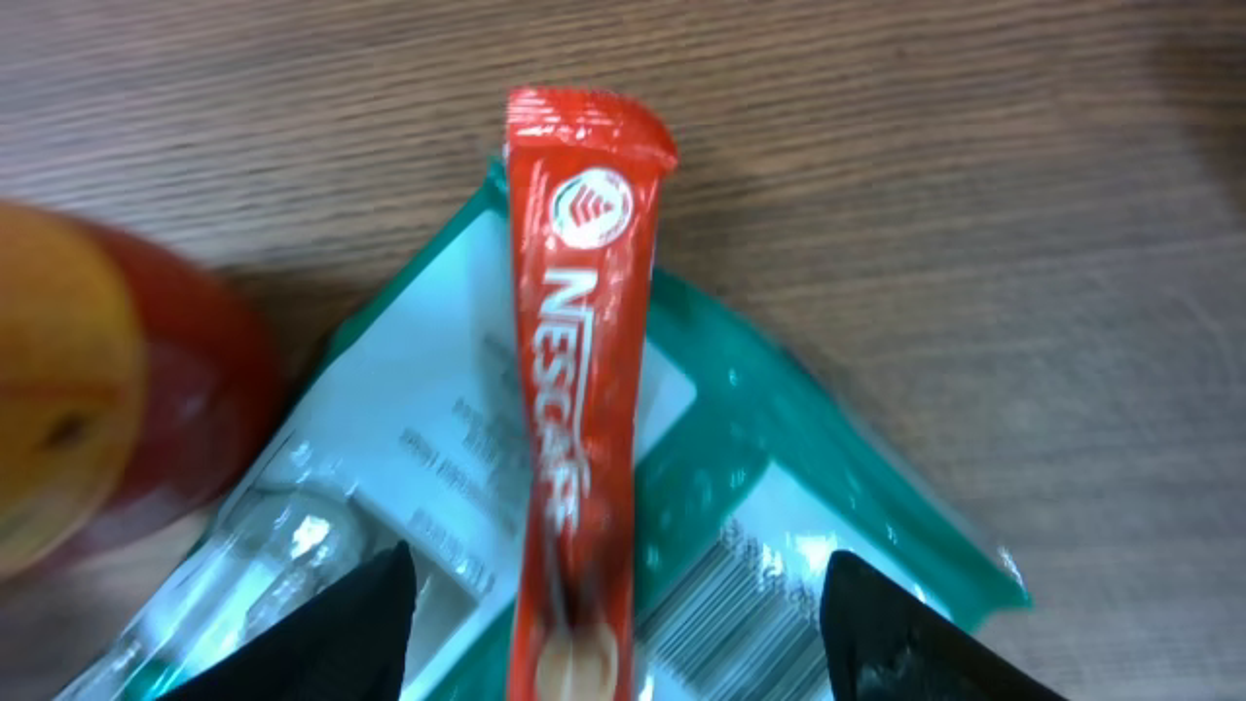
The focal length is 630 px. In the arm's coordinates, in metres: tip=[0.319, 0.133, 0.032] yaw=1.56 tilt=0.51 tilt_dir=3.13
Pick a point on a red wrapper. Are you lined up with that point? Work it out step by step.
Red wrapper: pixel (590, 156)
Spot straight below the gripper: (616, 551)
Offset right in the picture ≈ -0.005 m
Offset up in the picture ≈ 0.071 m
Picture right, in the arm's axes = (cos(yaw), sin(yaw)) = (cos(1.56), sin(1.56)) = (0.011, 1.000)
Picture up, in the arm's axes = (-sin(yaw), cos(yaw)) = (-1.000, 0.011)
Move = offset right × picture right + offset up × picture up = -0.005 × (0.011, 1.000) + 0.071 × (-1.000, 0.011) = (-0.071, -0.004) m
New position = tip + move = (0.319, 0.133) + (-0.071, -0.004) = (0.248, 0.129) m
Length of the move = √((-0.071)² + (-0.004)²) = 0.071 m
Lined up (within 0.02 m)? 0.071 ≥ 0.02, so no
